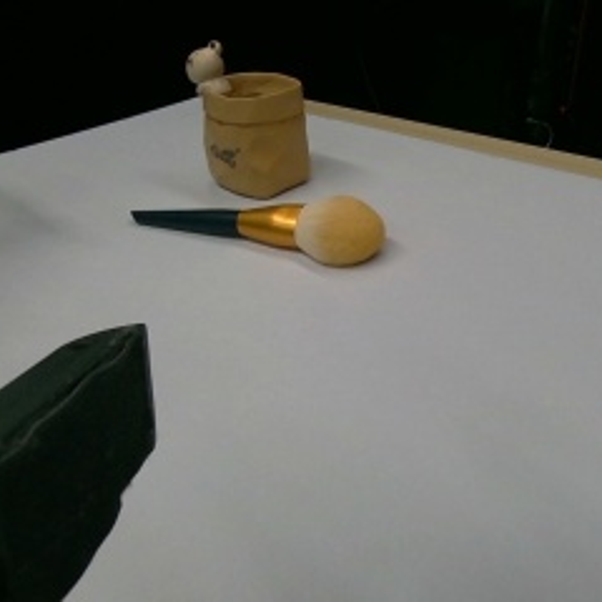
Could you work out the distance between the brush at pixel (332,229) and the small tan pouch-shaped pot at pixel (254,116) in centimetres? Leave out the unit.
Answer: 12.6
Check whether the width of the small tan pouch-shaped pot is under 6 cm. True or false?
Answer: false
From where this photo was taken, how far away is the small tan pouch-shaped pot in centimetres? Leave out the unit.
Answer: 38.6
